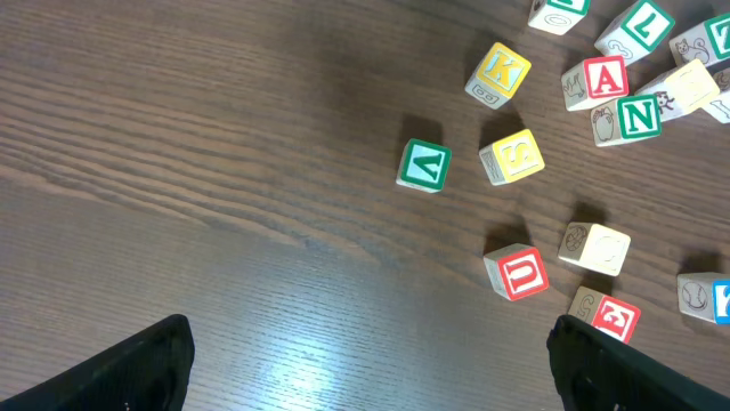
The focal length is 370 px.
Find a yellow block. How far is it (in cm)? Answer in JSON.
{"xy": [503, 70], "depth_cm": 26.0}
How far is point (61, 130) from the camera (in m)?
0.283
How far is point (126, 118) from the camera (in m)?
0.284
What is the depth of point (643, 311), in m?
0.288
